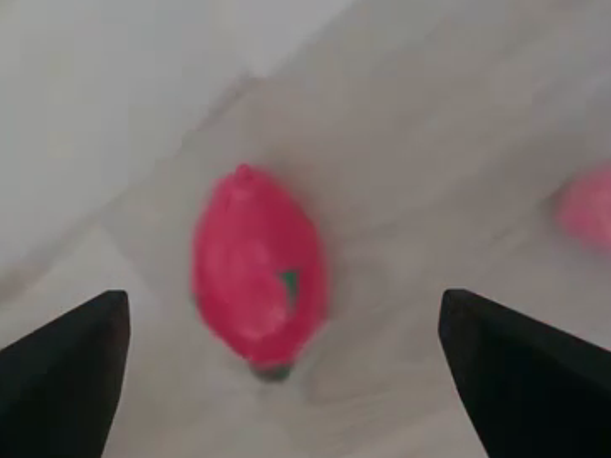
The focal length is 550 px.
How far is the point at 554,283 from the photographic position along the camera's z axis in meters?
0.201

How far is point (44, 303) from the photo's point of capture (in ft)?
0.781

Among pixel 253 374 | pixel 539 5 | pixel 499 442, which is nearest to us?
pixel 499 442

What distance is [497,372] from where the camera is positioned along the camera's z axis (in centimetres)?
9.2

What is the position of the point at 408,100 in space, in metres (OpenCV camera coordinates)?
(0.035, -0.045, 0.194)

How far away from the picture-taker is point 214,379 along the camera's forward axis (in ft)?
0.762

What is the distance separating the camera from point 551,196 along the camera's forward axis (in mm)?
194

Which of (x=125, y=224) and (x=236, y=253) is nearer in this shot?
(x=236, y=253)

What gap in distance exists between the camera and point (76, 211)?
22.4cm

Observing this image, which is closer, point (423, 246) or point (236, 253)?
point (236, 253)

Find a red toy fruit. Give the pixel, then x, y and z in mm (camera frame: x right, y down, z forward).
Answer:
(258, 270), at (-16, 14, 181)

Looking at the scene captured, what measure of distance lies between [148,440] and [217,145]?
0.141m

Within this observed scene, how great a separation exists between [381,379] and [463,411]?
0.033 metres

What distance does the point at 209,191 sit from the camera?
213 millimetres

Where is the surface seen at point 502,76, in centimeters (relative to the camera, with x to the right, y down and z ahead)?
(6.4, -5.0, 18.8)

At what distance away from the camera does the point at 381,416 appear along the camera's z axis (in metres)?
0.224

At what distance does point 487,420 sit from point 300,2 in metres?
0.150
